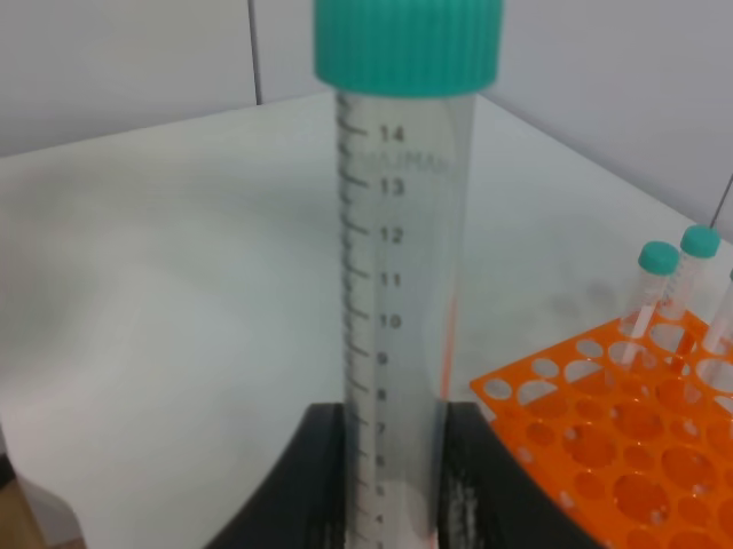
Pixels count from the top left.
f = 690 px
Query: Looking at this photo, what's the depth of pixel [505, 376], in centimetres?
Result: Pixel [505, 376] sits about 40.3 centimetres away.
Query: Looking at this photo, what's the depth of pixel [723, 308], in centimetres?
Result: Pixel [723, 308] sits about 42.3 centimetres away.
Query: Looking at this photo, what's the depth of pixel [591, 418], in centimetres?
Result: Pixel [591, 418] sits about 38.9 centimetres away.
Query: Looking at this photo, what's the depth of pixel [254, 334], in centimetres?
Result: Pixel [254, 334] sits about 50.1 centimetres away.
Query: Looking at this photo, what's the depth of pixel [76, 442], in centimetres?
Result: Pixel [76, 442] sits about 41.8 centimetres away.
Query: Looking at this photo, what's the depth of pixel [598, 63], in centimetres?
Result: Pixel [598, 63] sits about 69.5 centimetres away.
